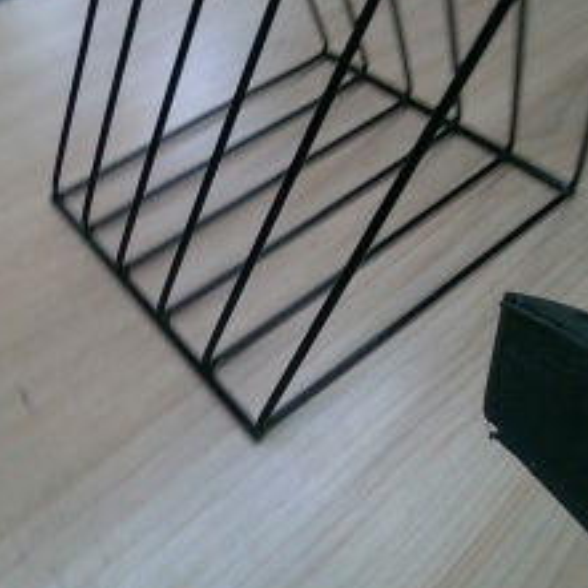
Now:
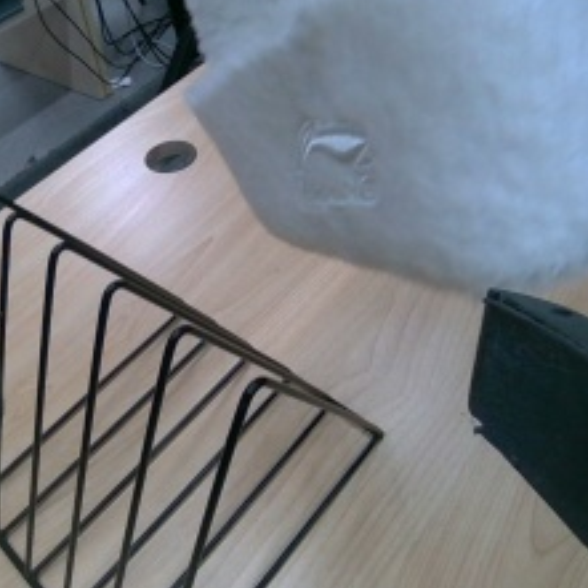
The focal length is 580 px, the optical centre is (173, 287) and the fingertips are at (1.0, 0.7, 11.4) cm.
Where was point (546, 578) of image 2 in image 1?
out of view
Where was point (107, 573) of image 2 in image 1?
[221, 275]
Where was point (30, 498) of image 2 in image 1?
[136, 195]
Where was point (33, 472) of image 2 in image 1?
[144, 170]
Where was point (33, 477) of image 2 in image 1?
[143, 175]
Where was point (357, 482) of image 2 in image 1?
[537, 235]
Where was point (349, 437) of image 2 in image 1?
[530, 191]
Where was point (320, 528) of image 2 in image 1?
[487, 272]
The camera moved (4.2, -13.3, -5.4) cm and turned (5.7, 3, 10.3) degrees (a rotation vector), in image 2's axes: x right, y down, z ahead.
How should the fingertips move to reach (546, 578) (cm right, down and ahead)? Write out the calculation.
Same point in image 1: out of view, so can't triangulate
Depth by eye ≈ 27.3 cm
Right of the camera ≈ 17.8 cm
Down from the camera ≈ 13.9 cm
From the fingertips = (right, down, depth) − fingertips = (17.8, 13.9, 27.3) − (1.0, 0.7, 11.4) = (16.8, 13.2, 15.9) cm
Would closing now pinch that exact spot? no
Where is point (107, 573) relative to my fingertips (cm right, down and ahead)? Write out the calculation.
Same point in image 1: (221, 275)
Lens distortion: small
With the camera's turn undone = (221, 275) rotated by (-5.7, -3, -10.3) degrees = (193, 327)
Parallax in y = 327 − 573 = -246 px
Pixels from centre = 327 − 287 = 40 px
Depth = (focal length × move down − pixels from centre × move ahead) ÷ parallax = (580 × (-13.3) − 40 × (-5.4)) ÷ (-246) = (-7714 − (-216)) ÷ (-246) = -7498 ÷ (-246) = 30.5 cm
Right of the camera = (x − centre x) × depth ÷ focal length = (107 − 173) × 30.5 ÷ 580 = -3.5 cm
Down from the camera = (y − centre y) × depth ÷ focal length = (573 − 287) × 30.5 ÷ 580 = 15.0 cm
From the fingertips = (right, down, depth) − fingertips = (-3.5, 15.0, 30.5) − (1.0, 0.7, 11.4) = (-4.5, 14.3, 19.1) cm
Would closing now pinch that exact spot? no
